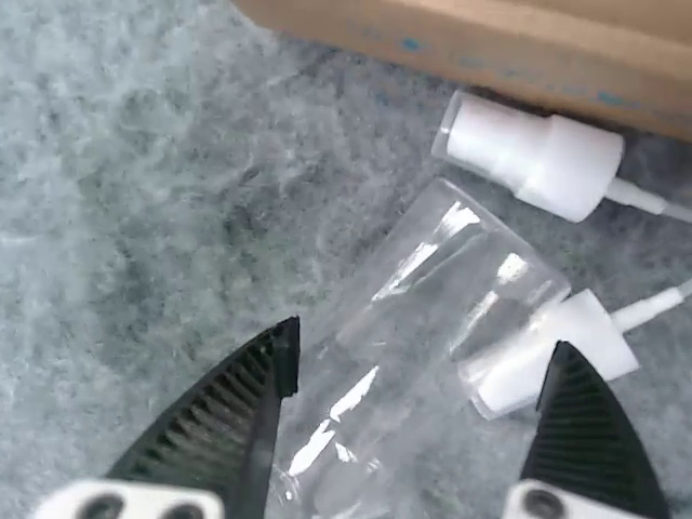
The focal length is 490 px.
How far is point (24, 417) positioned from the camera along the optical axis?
180 mm

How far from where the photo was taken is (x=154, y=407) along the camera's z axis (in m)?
0.169

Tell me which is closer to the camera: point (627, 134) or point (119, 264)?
point (627, 134)

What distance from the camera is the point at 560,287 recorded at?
0.138 meters

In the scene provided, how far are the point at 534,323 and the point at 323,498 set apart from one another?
91 mm

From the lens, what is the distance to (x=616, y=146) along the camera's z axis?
118mm

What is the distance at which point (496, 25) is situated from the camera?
0.085m

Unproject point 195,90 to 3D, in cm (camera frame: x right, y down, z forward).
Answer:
(-5.0, -5.3, 15.3)

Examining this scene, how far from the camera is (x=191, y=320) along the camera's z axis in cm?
16.2

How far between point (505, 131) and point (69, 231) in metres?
0.143

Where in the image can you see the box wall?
[487, 43]

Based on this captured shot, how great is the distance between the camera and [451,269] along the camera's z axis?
0.145 meters

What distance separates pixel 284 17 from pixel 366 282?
7.6 centimetres

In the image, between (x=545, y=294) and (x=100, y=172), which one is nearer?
(x=545, y=294)

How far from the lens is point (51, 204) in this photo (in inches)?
6.52

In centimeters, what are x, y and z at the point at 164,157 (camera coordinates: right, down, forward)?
(-6.1, -3.3, 15.7)

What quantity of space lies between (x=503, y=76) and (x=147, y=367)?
0.469 ft
